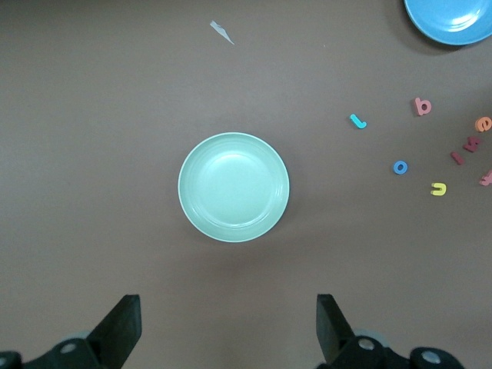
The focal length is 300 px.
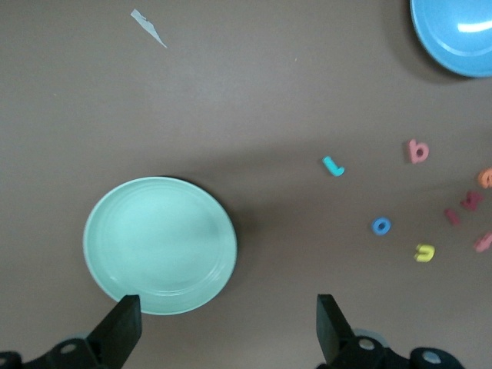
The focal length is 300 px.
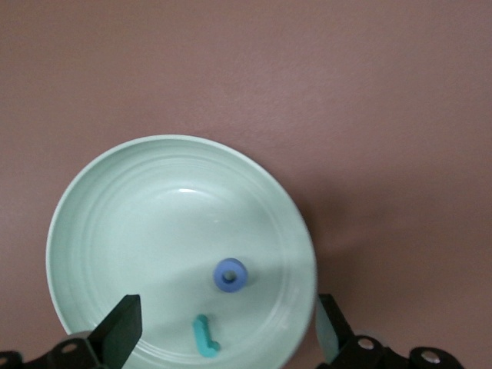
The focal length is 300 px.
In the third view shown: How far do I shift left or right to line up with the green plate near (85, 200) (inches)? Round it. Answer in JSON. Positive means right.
{"right_in": -4}

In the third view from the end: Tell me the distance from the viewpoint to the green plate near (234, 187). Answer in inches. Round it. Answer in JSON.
{"estimate_in": 22}

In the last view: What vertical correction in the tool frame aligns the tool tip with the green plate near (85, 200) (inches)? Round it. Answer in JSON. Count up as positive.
{"up_in": 2}

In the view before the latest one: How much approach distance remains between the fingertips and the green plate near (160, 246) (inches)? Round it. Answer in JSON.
{"estimate_in": 10}

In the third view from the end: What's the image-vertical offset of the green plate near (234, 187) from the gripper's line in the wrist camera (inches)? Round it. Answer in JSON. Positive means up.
{"up_in": 1}

